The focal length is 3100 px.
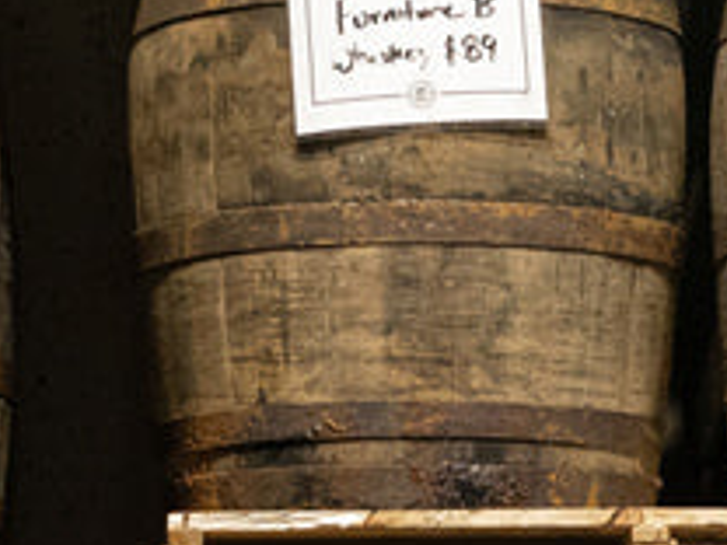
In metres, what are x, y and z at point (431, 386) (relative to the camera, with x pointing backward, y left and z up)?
(-5.71, -0.12, -0.21)

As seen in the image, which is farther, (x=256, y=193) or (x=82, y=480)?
(x=82, y=480)

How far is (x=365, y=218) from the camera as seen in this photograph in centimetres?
574

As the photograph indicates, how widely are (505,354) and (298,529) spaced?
60 cm

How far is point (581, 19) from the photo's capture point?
19.2 feet

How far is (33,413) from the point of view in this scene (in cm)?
731

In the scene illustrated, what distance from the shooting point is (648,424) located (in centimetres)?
596

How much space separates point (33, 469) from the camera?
7.31 metres

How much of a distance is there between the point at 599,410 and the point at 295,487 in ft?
1.91

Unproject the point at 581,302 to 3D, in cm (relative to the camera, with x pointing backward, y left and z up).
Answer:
(-582, -40, -6)

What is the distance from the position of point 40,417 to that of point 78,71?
83cm

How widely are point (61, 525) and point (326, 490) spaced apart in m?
1.75

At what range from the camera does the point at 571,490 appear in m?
5.73

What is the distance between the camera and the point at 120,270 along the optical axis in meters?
7.32

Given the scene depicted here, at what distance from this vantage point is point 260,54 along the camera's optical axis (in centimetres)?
586

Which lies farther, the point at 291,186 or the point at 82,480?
the point at 82,480

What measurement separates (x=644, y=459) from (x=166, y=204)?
1.03 meters

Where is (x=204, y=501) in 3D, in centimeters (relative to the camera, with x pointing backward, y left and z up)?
(-591, 30, -44)

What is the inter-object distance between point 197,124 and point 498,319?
692 millimetres

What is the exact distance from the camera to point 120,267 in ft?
24.0
